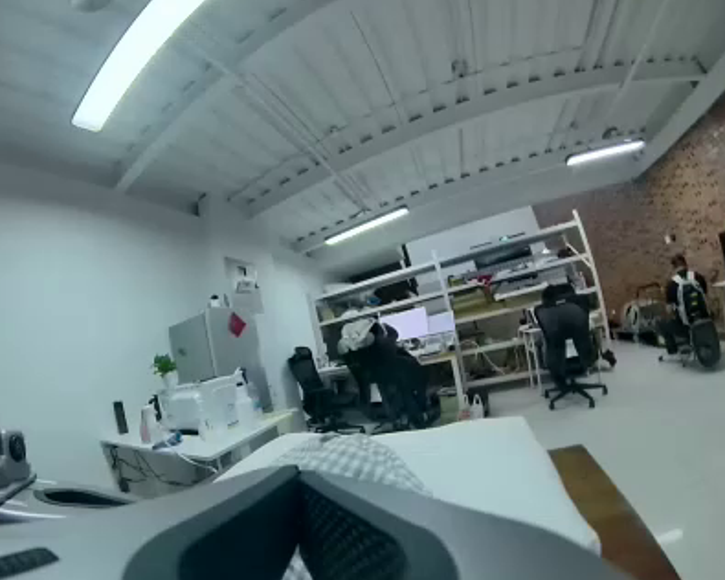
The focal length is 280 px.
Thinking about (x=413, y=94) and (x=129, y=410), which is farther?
(x=413, y=94)

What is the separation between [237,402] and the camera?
104.6cm

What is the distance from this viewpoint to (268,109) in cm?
165.6

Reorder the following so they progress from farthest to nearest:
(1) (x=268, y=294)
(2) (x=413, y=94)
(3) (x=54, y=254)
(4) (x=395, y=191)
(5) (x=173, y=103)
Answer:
(4) (x=395, y=191) → (1) (x=268, y=294) → (2) (x=413, y=94) → (5) (x=173, y=103) → (3) (x=54, y=254)

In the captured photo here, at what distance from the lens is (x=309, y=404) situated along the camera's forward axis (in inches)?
107.30

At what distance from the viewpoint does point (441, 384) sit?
3.410 meters

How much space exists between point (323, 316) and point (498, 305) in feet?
8.040

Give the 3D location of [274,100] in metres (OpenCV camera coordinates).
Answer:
(-0.578, -1.441, 1.825)

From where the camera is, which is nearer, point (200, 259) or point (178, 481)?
point (178, 481)

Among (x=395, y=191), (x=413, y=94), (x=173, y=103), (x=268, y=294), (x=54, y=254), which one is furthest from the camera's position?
(x=395, y=191)

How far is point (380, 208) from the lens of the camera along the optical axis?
419.3cm

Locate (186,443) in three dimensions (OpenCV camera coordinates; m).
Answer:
(-0.759, 0.669, 0.921)

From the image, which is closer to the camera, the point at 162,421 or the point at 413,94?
the point at 162,421

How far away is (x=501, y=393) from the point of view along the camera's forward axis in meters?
3.182

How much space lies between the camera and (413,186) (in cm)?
378.6

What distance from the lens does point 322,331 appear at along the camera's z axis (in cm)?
416.8

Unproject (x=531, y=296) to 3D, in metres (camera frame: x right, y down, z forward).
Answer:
(2.056, 0.026, 3.254)

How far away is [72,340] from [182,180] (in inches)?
70.69

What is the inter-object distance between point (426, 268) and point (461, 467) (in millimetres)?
3610

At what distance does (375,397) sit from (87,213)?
2.712m

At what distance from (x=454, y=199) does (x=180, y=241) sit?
373.7cm

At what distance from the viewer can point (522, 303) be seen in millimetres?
3274

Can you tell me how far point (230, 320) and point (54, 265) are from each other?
1314 millimetres
